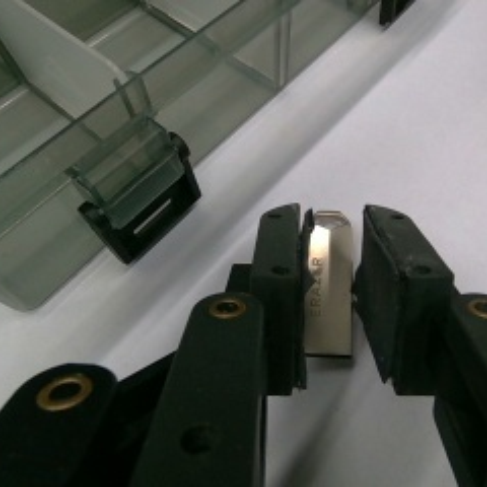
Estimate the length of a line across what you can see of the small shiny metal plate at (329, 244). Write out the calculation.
True span ≈ 3.3 cm
Edge pixels: (328, 212), (328, 356)
Span in the image = 356 − 212 = 144 px
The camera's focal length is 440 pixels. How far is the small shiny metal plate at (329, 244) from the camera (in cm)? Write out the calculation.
Distance from the camera = focal length × true span ÷ span in the image = 440 × 3.3 ÷ 144 = 10.1 cm
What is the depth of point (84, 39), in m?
0.15
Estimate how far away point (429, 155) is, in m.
0.13
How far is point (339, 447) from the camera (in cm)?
9.7
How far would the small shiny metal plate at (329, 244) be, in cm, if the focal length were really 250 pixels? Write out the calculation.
Distance from the camera = focal length × true span ÷ span in the image = 250 × 3.3 ÷ 144 = 5.7 cm
